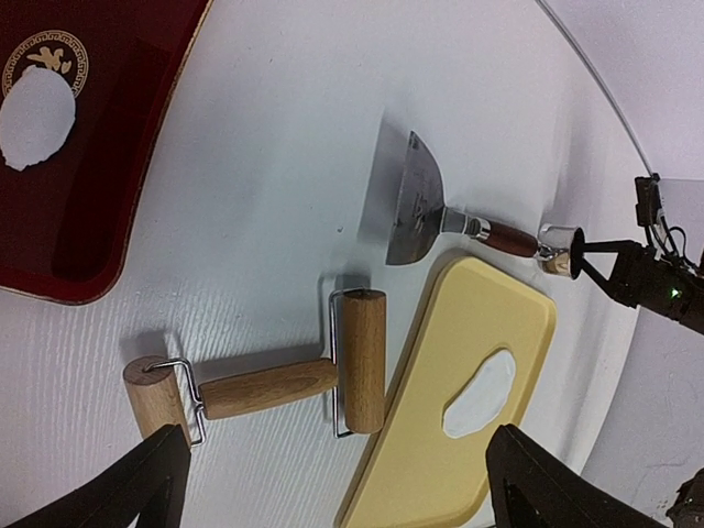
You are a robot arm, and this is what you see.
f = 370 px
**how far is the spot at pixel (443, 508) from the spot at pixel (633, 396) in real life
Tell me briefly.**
Around 573 mm.

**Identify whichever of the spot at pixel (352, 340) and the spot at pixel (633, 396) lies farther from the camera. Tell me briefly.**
The spot at pixel (633, 396) lies farther out.

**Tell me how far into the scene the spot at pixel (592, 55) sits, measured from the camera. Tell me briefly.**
The spot at pixel (592, 55) sits about 455 mm away.

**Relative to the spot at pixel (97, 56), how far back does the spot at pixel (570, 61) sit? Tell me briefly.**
I'd say 238 mm.

